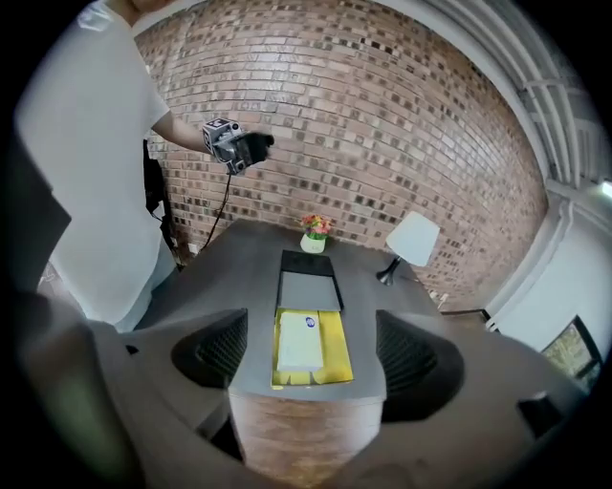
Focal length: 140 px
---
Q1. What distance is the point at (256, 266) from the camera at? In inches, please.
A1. roughly 23.0 in

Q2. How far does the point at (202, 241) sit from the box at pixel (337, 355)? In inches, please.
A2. roughly 48.1 in

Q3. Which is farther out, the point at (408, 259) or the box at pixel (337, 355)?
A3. the point at (408, 259)

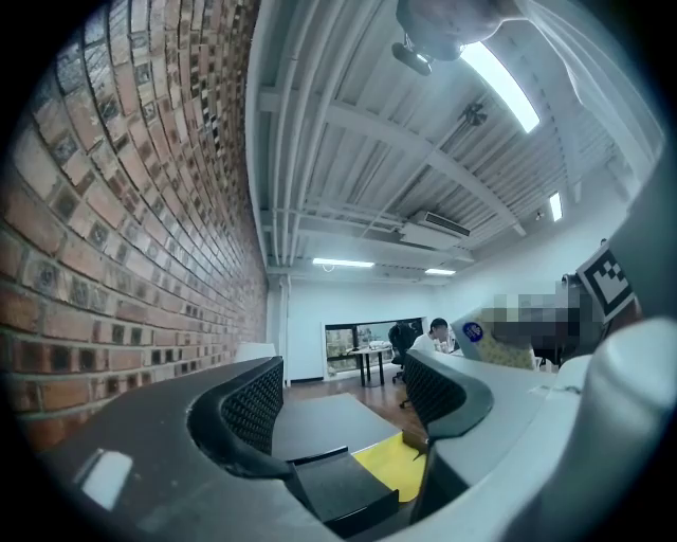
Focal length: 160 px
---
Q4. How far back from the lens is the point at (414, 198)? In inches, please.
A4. roughly 91.0 in

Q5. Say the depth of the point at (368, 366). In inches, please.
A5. roughly 127.6 in

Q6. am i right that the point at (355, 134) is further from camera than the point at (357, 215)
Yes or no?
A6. no

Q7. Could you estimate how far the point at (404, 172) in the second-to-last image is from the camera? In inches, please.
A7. roughly 27.8 in

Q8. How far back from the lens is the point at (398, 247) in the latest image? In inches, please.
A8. roughly 120.7 in

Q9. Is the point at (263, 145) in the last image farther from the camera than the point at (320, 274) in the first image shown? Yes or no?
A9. yes

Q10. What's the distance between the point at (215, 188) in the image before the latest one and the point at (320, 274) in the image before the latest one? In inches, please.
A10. roughly 33.4 in

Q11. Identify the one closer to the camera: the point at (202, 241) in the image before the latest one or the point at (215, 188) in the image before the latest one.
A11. the point at (215, 188) in the image before the latest one

